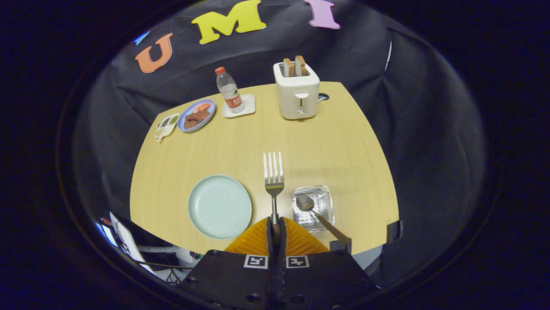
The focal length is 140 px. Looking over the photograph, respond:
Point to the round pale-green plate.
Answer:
(220, 206)

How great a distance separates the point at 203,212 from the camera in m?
0.323

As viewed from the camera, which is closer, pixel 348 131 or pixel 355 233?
pixel 355 233

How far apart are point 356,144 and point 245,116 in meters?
0.411

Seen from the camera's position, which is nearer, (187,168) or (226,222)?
(226,222)

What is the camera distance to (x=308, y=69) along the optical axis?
34.2 centimetres

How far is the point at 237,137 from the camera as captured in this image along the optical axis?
1.468 ft

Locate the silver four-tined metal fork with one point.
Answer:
(274,176)

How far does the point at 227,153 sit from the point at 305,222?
0.322 m

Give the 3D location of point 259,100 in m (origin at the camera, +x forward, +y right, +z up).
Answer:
(0.534, -0.083, 0.276)

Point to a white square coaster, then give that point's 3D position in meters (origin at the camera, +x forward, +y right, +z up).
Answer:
[248,108], at (0.508, -0.122, 0.225)

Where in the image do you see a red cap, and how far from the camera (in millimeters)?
[220,71], 305 millimeters

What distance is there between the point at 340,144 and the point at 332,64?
0.547 metres

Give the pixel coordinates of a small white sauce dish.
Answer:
(167, 125)

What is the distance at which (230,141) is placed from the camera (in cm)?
44.1

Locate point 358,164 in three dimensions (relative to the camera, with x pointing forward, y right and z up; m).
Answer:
(0.364, 0.235, -0.022)

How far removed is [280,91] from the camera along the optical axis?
1.164ft

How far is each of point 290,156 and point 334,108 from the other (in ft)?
0.953

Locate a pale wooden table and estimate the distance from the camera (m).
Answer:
(326,142), 0.409 m

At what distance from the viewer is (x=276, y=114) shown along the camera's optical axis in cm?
48.4

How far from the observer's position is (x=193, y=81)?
1.846ft

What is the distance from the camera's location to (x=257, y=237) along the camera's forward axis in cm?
9.4

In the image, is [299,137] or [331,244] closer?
[331,244]
